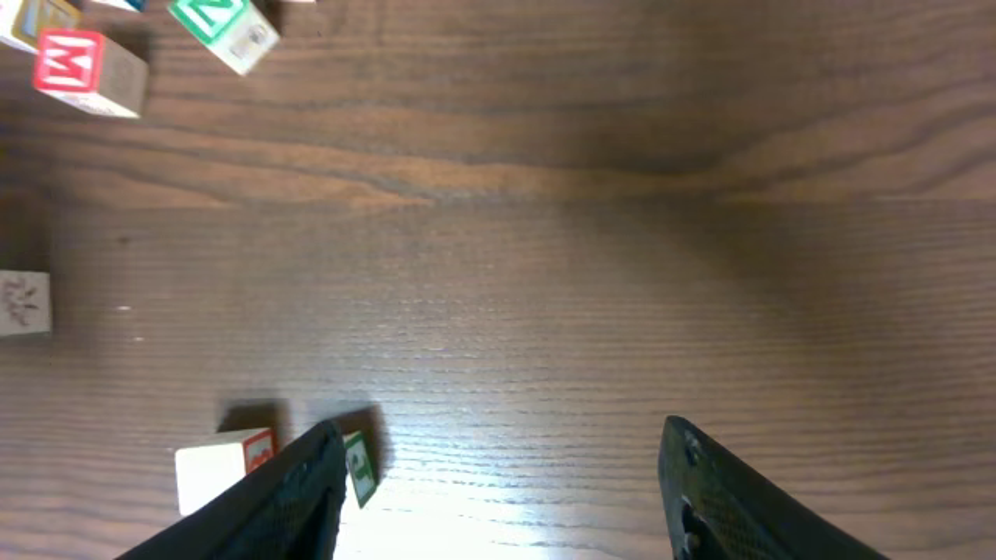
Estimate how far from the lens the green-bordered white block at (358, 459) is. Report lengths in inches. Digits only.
9.3
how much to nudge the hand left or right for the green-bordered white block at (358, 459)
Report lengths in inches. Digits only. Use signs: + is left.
+2.5
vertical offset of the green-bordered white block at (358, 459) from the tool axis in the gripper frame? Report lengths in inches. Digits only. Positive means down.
+4.1
